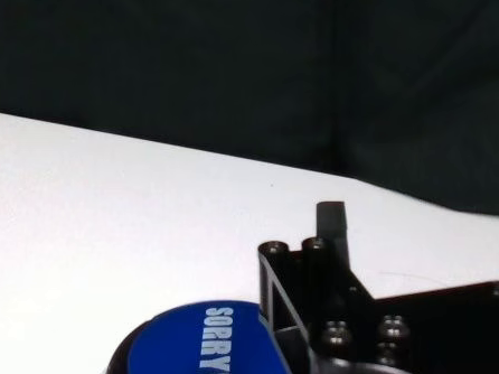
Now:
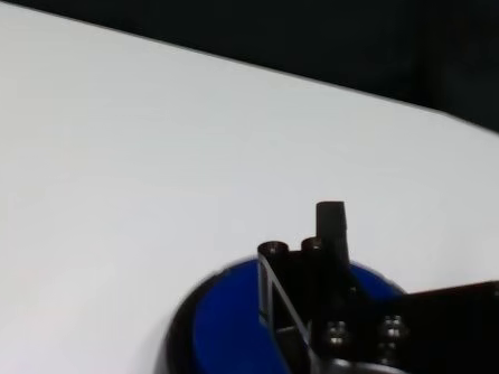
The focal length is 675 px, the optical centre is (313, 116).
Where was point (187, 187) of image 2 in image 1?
[124, 259]
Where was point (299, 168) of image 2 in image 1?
[225, 236]
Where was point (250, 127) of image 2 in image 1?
[182, 203]
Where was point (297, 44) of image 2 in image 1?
[224, 127]
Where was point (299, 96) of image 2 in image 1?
[227, 173]
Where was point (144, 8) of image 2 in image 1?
[85, 103]
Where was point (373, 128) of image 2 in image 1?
[292, 196]
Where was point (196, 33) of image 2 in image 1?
[133, 122]
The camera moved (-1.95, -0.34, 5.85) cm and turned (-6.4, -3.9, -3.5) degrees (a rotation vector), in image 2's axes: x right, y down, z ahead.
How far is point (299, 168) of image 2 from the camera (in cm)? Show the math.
Same point in image 1: (225, 236)
Lens distortion: small
Without the rotation = (225, 236) rotated by (6.4, 3.9, 3.5) degrees = (268, 155)
Parallax in x = 268 - 299 = -31 px
Pixels from centre = 268 - 313 = -45 px
Depth = (focal length · move right - pixels from centre · move ahead) / parallax = (675 · (-1.95) - (-45) · 5.85) / (-31) = (-1316.25 - (-263.25)) / (-31) = -1053 / (-31) = 34.0 cm
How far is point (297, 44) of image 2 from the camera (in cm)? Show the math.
Same point in image 1: (224, 127)
Lens distortion: small
Without the rotation = (224, 127) rotated by (6.4, 3.9, 3.5) degrees = (272, 48)
Parallax in x = 272 - 297 = -25 px
Pixels from centre = 272 - 313 = -41 px
Depth = (focal length · move right - pixels from centre · move ahead) / parallax = (675 · (-1.95) - (-41) · 5.85) / (-25) = (-1316.25 - (-239.85)) / (-25) = -1076.4 / (-25) = 43.1 cm
